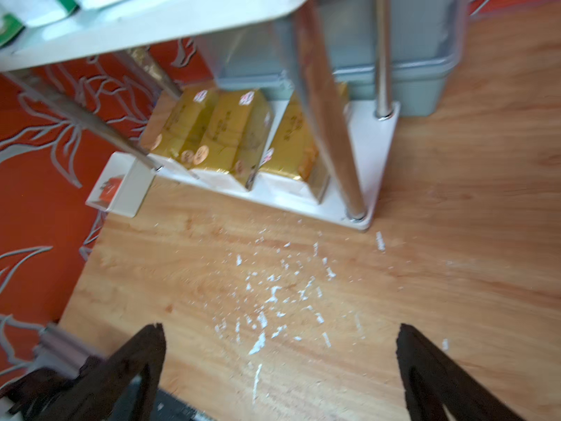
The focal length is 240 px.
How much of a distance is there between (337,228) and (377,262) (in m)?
0.081

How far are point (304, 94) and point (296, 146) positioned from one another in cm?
17.3

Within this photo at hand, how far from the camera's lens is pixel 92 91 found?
67.1 centimetres

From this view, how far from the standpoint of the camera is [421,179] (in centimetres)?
37.6

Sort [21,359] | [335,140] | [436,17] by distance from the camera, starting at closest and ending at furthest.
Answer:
[335,140], [436,17], [21,359]

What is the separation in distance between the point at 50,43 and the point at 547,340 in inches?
21.70

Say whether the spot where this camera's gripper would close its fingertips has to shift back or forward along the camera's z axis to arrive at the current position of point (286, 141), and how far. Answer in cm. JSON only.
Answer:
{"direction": "forward", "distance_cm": 22.7}

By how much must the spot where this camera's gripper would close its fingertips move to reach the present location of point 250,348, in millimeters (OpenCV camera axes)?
(-50, 160, 293)

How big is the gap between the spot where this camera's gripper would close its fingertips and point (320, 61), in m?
0.134

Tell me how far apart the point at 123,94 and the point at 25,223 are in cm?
42.5

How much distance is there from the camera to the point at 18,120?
1.789 ft

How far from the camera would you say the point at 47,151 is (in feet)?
1.948

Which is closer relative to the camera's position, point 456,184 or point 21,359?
point 456,184

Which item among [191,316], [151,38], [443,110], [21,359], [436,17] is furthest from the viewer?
[21,359]

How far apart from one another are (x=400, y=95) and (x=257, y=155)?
25.1 cm

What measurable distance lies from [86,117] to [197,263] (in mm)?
317

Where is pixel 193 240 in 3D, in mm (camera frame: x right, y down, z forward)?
(-191, 62, 522)

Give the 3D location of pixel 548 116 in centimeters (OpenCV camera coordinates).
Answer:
(39.3, -12.8, 33.6)

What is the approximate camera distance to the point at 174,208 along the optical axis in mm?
585

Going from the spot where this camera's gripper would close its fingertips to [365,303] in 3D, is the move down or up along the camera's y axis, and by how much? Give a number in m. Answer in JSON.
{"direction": "down", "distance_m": 0.077}

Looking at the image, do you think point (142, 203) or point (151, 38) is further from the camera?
point (142, 203)

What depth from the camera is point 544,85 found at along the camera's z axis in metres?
0.352

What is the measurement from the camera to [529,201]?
0.311 meters

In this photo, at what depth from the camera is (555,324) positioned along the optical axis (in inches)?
10.34

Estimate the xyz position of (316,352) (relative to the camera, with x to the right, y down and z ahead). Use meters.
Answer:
(0.052, 0.194, 0.349)

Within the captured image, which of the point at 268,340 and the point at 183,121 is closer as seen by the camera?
the point at 268,340

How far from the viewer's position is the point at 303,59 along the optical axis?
0.124 metres
